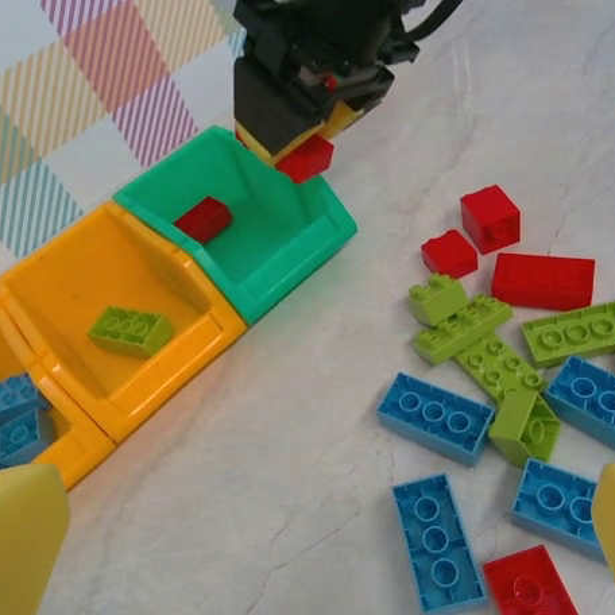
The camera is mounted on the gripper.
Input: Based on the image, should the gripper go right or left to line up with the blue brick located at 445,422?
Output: right
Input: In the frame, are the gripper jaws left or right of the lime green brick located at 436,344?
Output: left
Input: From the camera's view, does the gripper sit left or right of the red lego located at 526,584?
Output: left
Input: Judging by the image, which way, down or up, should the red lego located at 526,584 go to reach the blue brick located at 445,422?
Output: up
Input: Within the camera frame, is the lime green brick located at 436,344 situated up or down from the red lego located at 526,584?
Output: up
